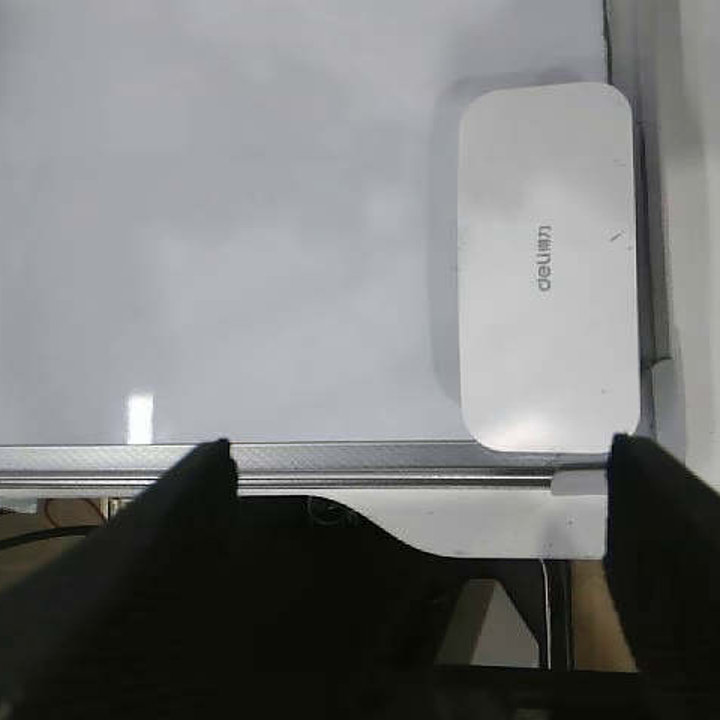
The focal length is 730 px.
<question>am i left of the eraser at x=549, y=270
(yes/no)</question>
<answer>Yes.</answer>
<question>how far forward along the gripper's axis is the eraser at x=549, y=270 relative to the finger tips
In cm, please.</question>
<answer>About 14.6 cm.</answer>
